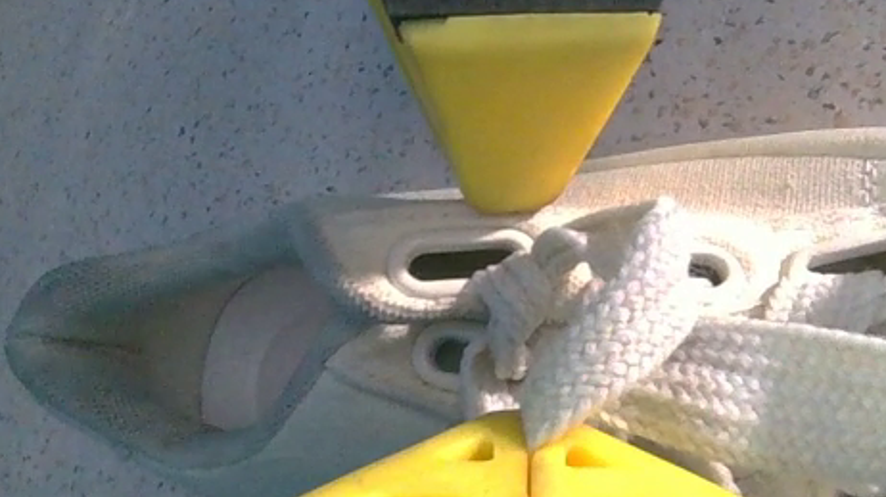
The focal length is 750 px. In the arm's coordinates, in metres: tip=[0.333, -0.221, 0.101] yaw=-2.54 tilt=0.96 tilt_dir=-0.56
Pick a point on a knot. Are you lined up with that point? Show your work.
Knot: pixel (526, 277)
Spot straight below the gripper: (728, 475)
Offset right in the image ≈ -0.005 m
Offset up in the image ≈ 0.026 m
Image right, in the arm's axes = (cos(yaw), sin(yaw)) = (cos(-2.54), sin(-2.54)) = (-0.824, -0.566)
Image up, in the arm's axes = (-sin(yaw), cos(yaw)) = (0.566, -0.824)
Move = offset right × image right + offset up × image up = -0.005 × (-0.824, -0.566) + 0.026 × (0.566, -0.824) = (0.019, -0.019) m
Goal = tip + move = (0.333, -0.221) + (0.019, -0.019) = (0.352, -0.240) m
Distance to move = √(0.019² + (-0.019)²) = 0.027 m
Lined up (within 0.02 m)? 0.027 ≥ 0.02, so no
